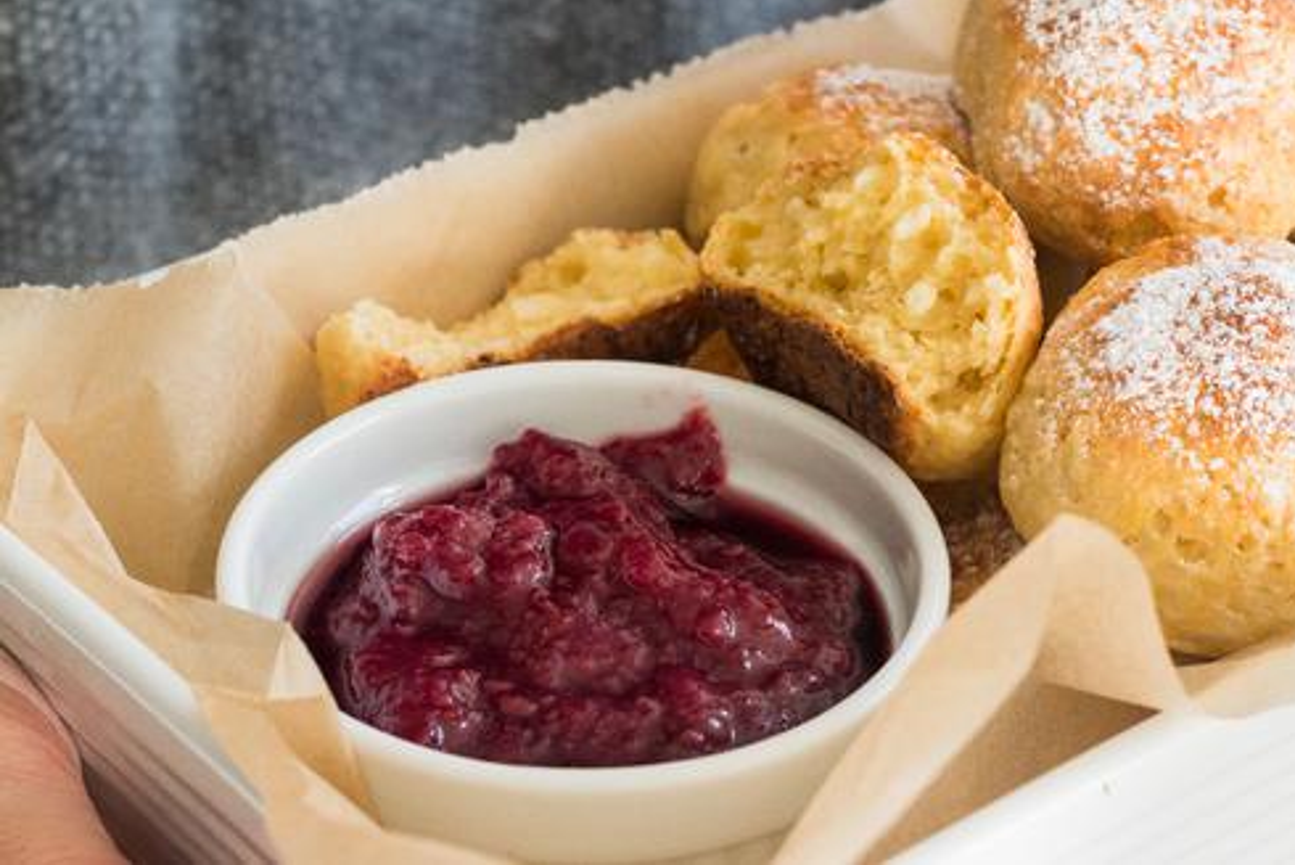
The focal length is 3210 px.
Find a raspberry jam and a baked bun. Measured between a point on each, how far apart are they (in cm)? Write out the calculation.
Raspberry jam: pixel (590, 612), depth ≈ 41.3 cm
Baked bun: pixel (1238, 432), depth ≈ 42.2 cm
Offset in the image plane ≈ 8.7 cm
Depth offset = 42.2 - 41.3 = 0.9 cm
Total distance = √(offset in the image plane² + depth offset²) = √(8.7² + 0.9²) = 8.7 cm
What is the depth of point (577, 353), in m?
0.471
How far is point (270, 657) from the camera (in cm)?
39.4
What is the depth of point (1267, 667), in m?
0.409
